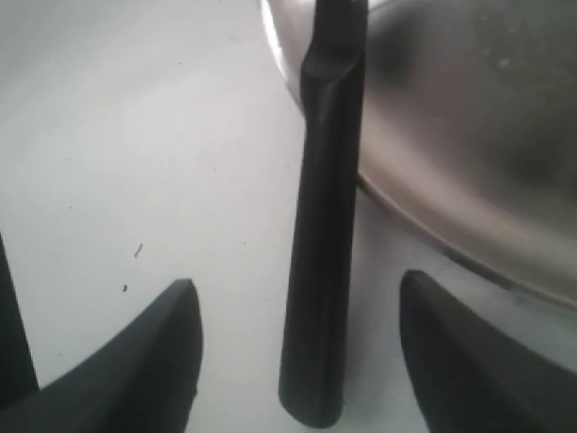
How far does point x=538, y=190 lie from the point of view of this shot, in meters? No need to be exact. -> 0.13 meters
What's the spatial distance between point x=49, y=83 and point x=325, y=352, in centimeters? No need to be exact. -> 18 centimeters
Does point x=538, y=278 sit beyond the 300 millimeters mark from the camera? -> no
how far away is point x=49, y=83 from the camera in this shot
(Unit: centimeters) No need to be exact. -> 22 centimeters
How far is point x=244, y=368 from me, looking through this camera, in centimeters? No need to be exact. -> 18 centimeters
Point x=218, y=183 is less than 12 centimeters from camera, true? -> no
